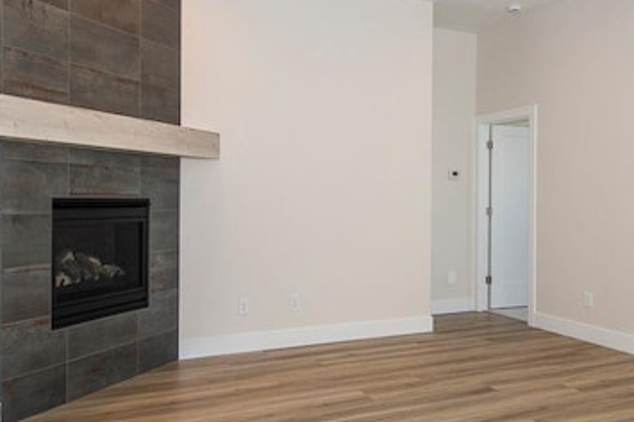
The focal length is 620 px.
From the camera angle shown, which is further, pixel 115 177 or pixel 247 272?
pixel 247 272

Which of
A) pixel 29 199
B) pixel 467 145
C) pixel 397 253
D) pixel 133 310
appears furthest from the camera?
pixel 467 145

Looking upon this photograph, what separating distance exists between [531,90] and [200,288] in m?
3.58

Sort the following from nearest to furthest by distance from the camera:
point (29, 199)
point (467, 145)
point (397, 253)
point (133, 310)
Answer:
point (29, 199)
point (133, 310)
point (397, 253)
point (467, 145)

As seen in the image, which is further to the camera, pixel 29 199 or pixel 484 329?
pixel 484 329

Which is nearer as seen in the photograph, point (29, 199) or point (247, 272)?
point (29, 199)

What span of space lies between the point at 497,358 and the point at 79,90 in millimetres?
3512

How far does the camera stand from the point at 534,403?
145 inches

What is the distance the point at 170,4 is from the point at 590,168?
369 cm

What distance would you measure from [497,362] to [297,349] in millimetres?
1628

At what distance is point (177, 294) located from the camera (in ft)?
16.3

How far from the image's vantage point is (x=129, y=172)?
4492 millimetres

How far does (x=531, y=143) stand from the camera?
5833mm

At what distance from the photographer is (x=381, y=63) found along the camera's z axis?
557 centimetres

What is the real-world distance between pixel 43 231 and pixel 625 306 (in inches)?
167

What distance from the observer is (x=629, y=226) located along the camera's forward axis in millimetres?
4762

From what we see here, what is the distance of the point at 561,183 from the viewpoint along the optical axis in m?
5.47

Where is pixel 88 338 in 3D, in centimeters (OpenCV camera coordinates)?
(-142, 80, 420)

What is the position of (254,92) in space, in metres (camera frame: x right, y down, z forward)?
(-0.50, -0.98, 5.18)

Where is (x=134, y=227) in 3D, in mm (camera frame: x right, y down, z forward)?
(-1274, 114, 4651)

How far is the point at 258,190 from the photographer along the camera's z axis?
5193 mm

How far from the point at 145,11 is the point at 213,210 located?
1549 mm

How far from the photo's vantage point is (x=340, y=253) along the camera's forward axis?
547 cm
